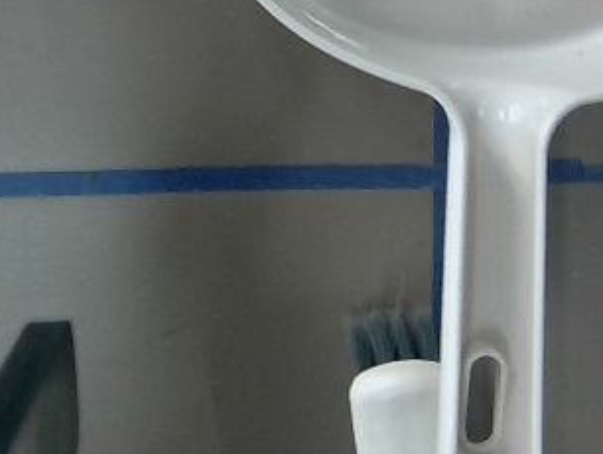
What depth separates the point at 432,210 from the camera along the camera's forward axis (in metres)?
0.364

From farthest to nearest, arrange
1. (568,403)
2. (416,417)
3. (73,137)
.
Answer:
(568,403), (73,137), (416,417)

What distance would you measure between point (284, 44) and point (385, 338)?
12.3cm

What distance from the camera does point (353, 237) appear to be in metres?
0.363

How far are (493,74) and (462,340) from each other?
93mm

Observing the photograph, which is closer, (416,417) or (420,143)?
(416,417)

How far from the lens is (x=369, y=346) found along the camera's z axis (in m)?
0.370

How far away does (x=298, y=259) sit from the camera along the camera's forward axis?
36.3cm

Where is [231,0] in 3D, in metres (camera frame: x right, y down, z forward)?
(-0.027, -0.087, 0.345)

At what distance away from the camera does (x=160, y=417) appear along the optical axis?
0.370 metres

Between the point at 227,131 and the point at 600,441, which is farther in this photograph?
the point at 600,441

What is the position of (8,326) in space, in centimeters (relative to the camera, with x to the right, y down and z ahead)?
(-11.5, 3.9, 36.1)

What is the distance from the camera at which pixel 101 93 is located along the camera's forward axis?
1.141ft

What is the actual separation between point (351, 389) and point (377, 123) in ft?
0.350

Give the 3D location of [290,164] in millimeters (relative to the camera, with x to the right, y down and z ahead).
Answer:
(-4, -24, 357)

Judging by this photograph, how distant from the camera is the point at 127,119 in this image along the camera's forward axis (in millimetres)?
350

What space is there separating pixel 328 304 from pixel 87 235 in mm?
98

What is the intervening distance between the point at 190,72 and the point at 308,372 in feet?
0.419

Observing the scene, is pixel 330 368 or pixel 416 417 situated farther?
pixel 330 368

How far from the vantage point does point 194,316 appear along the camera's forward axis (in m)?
0.365

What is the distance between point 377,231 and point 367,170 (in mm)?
25

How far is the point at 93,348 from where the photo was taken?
0.364 metres

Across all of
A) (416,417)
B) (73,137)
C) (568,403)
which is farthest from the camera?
(568,403)
